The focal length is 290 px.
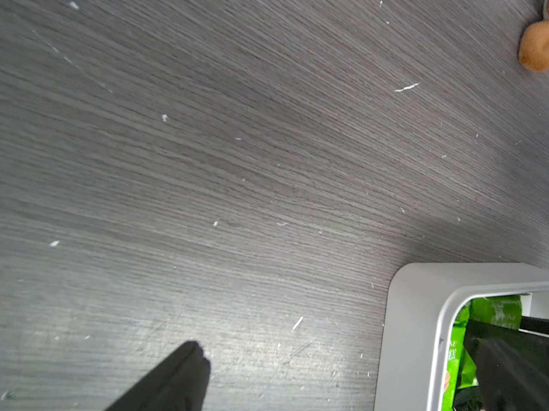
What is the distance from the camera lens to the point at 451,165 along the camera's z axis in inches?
8.51

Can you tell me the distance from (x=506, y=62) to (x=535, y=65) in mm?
29

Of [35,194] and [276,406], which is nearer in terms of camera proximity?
[35,194]

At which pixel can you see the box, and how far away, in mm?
[408, 349], 182 mm

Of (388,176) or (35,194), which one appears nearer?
(35,194)

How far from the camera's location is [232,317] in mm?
182

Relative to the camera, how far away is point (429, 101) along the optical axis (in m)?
0.205

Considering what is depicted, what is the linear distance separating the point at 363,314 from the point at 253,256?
93 millimetres

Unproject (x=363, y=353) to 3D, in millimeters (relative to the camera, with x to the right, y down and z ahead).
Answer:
(67, 102, 209)

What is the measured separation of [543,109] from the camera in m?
0.243

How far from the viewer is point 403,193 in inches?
8.11

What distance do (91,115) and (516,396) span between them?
0.637 ft

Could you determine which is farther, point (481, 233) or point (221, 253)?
point (481, 233)

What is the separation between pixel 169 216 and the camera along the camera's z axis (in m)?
0.168

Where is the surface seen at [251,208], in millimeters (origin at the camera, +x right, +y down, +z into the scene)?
(-12, 2, 179)

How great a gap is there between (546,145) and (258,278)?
1.014 feet

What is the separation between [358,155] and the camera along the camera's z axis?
7.62 inches

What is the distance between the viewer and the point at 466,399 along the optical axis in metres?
0.200
